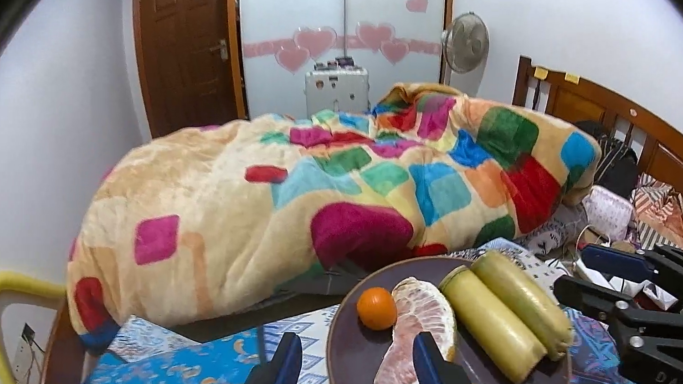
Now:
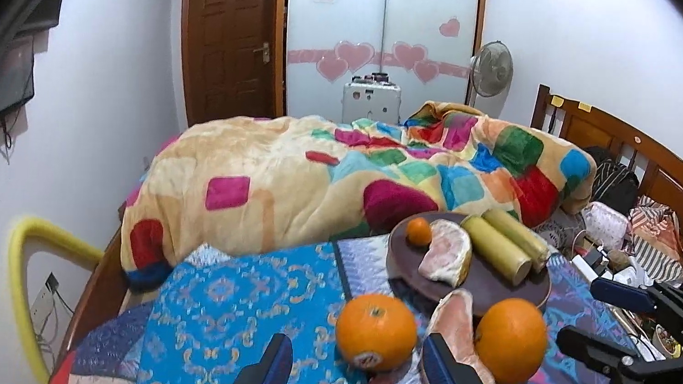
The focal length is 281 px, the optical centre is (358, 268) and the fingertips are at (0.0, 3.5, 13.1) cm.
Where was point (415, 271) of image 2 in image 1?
out of view
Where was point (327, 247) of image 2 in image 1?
[250, 340]
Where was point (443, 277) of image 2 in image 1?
out of view
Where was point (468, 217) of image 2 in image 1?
[451, 272]
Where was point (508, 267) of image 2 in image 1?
[512, 365]
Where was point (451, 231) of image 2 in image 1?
[426, 304]
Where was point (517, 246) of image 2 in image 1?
[523, 323]
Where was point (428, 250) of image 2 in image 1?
[390, 342]
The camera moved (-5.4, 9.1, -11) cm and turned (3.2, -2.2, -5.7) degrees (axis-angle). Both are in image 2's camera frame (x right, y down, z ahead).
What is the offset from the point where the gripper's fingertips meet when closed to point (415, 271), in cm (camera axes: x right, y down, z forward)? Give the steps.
In image 1: out of view, so can't triangulate
Depth ~ 28.8 cm
Right of the camera = (x - centre x) * depth / focal length = (415 - 358) * 28.8 / 281 = 5.8 cm
Down from the camera = (y - centre y) * depth / focal length = (271 - 268) * 28.8 / 281 = 0.3 cm
From the fingertips = (right, down, depth) - fingertips = (5.8, 0.3, 28.8) - (0.0, 3.5, 13.1) = (5.8, -3.2, 15.7) cm
Would closing now pinch that exact spot? no
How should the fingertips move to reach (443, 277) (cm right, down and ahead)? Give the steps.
In image 1: out of view, so can't triangulate
Depth ~ 27.3 cm
Right of the camera ~ 8.5 cm
Down from the camera ~ 0.9 cm
From the fingertips = (right, down, depth) - fingertips = (8.5, 0.9, 27.3) - (0.0, 3.5, 13.1) = (8.5, -2.6, 14.2) cm
Would closing now pinch that exact spot? no
